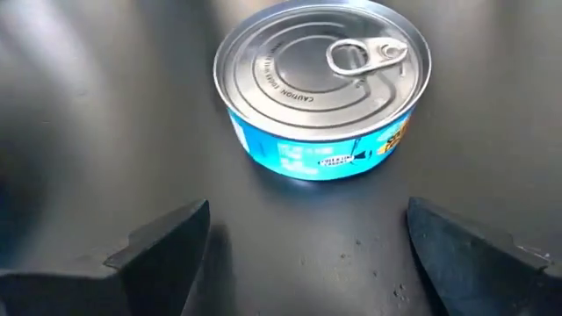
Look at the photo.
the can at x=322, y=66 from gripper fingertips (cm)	5.5
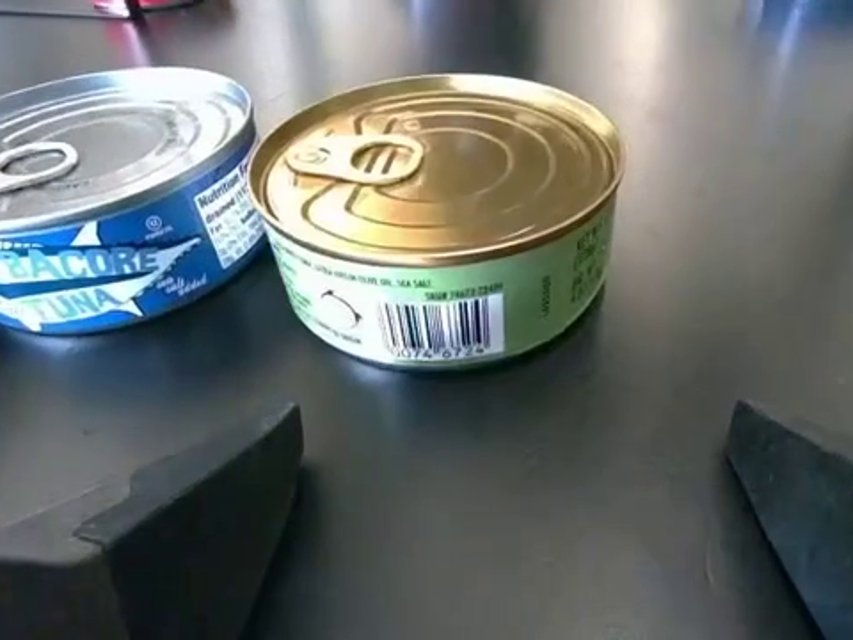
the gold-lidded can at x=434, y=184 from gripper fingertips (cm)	5.4
